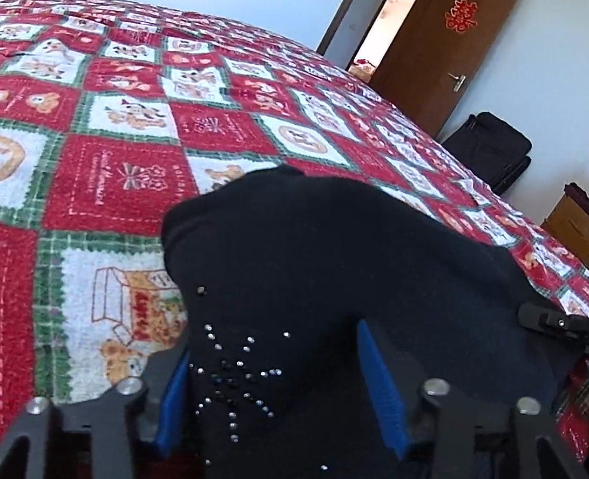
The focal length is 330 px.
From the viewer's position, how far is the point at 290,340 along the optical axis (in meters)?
0.102

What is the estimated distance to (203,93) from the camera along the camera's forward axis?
1.123 feet

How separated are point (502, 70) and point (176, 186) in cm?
274.4

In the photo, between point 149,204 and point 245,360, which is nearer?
point 245,360

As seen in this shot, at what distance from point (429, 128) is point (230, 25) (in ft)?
6.228

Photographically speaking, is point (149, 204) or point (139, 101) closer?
point (149, 204)

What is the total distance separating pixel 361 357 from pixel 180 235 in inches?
3.04

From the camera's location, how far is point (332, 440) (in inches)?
3.53

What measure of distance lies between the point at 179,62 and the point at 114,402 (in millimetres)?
467

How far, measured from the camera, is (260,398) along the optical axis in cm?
9.2

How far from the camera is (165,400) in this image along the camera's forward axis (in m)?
0.070

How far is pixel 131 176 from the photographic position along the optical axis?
6.83 inches

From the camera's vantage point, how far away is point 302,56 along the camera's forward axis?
0.989 meters

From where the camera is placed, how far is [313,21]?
2157mm

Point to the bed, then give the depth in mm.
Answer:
(21, 141), 141 mm

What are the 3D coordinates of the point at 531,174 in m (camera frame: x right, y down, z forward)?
(1.648, -0.445, 1.830)

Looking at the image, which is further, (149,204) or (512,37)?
(512,37)

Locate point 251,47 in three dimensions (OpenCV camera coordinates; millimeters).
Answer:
(-106, -496, 748)
